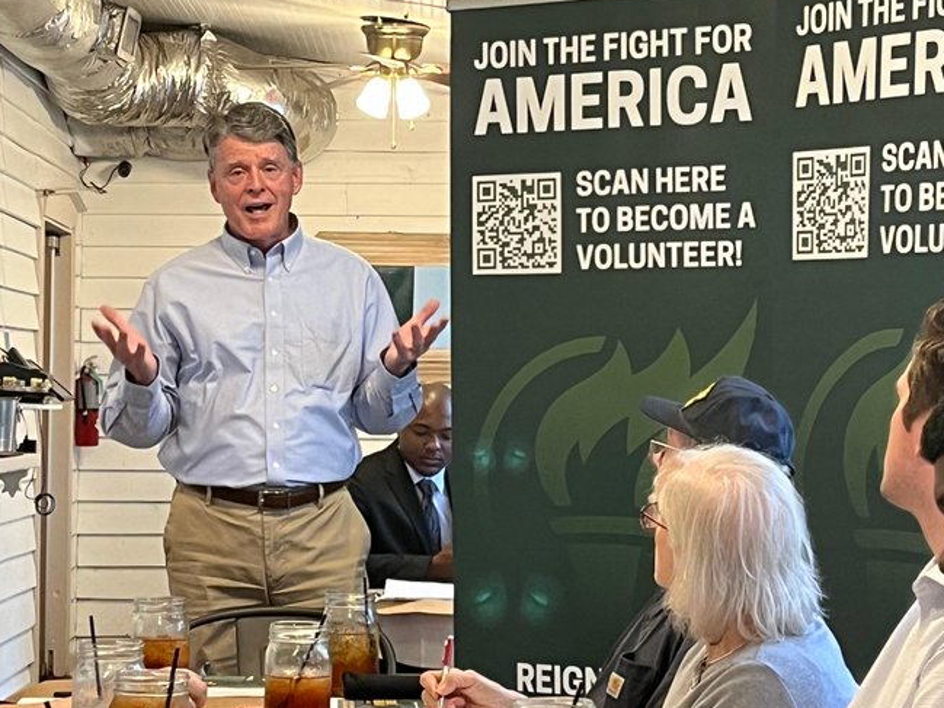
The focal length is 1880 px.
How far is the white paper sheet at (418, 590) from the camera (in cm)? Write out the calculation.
Edges: (382, 589), (454, 594)
True size ≈ 20.2 cm
Size in the image = √((454 - 382)² + (594 - 589)²) = 72 px
Distance = focal length · true size / size in the image = 1880 · 20.2 / 72 = 527.4 cm
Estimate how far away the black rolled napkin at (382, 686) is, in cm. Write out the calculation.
Edges: (342, 688), (422, 688)
True size ≈ 12.8 cm
Size in the image = 422 - 342 = 80 px
Distance = focal length · true size / size in the image = 1880 · 12.8 / 80 = 300.8 cm
